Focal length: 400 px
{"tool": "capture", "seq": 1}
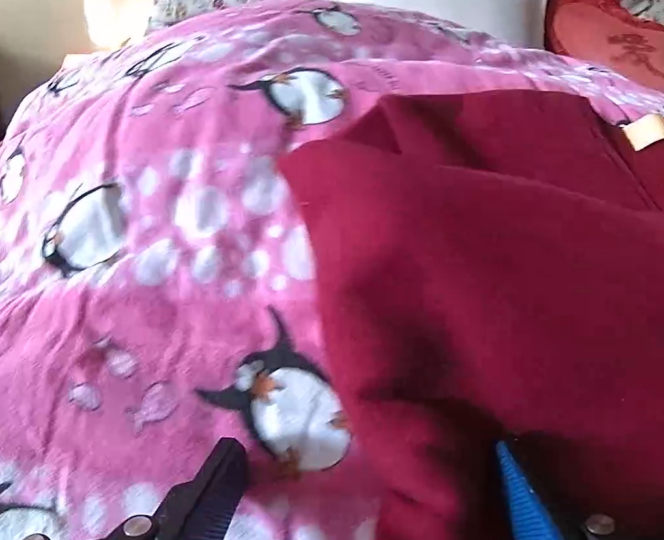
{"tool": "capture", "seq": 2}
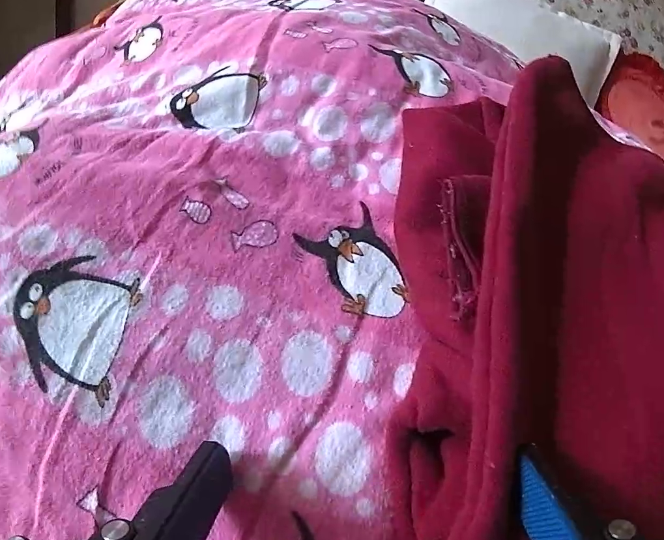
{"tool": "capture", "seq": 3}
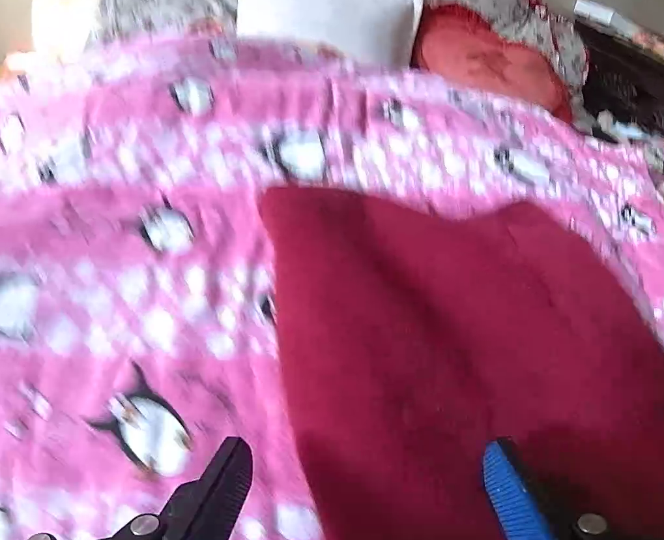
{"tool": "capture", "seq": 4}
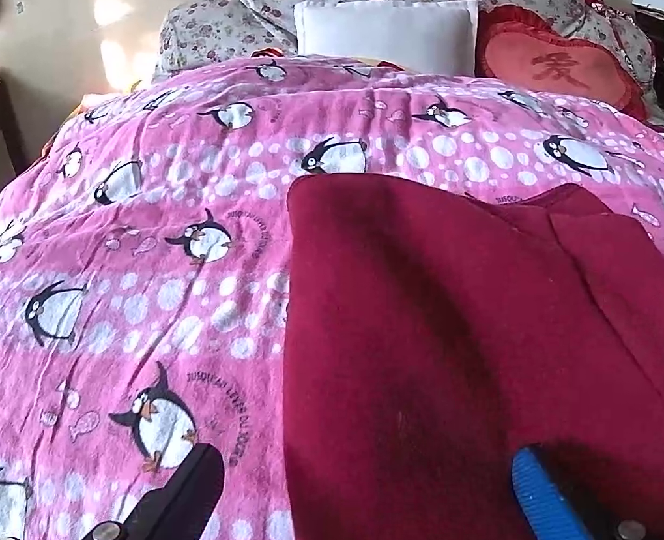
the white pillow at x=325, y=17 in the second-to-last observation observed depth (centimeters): 71.9
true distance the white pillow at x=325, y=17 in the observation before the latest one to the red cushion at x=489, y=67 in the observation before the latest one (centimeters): 37.5
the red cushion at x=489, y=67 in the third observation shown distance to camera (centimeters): 78.8
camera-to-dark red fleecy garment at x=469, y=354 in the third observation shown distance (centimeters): 15.1
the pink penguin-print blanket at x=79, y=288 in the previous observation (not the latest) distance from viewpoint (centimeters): 20.5
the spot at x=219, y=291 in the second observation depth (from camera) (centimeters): 14.5
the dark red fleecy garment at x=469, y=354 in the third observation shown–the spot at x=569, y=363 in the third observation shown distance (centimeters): 4.5
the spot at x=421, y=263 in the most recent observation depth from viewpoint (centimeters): 16.1
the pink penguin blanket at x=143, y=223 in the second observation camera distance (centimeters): 15.2
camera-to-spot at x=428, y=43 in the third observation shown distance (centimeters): 81.5
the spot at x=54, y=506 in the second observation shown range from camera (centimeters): 8.4
